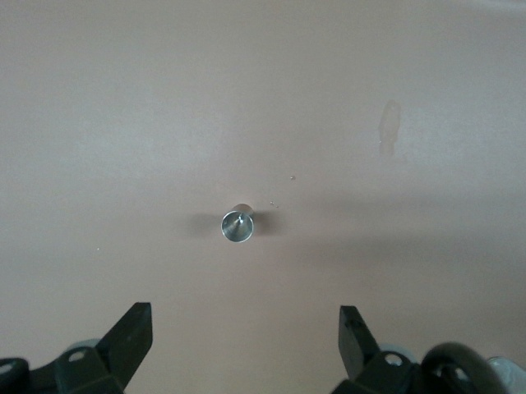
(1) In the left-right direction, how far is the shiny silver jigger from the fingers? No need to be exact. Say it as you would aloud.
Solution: left thirty-four millimetres
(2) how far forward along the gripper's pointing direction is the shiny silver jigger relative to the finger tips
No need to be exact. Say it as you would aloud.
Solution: three hundred fifty-three millimetres
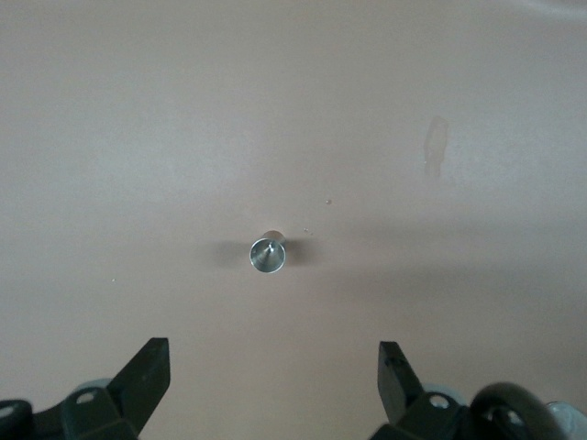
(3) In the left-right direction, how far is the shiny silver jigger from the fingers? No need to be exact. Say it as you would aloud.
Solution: left thirty-two millimetres
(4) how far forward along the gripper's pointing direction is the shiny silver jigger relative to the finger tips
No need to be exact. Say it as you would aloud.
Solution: three hundred sixty-three millimetres
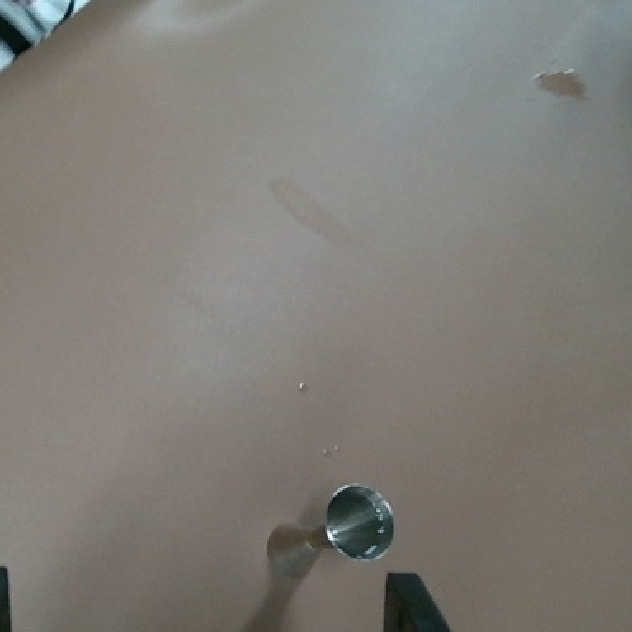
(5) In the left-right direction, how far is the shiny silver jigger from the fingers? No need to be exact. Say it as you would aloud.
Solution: right ninety-one millimetres
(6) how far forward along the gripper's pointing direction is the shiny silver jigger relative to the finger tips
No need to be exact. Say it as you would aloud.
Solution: two hundred fifty-seven millimetres
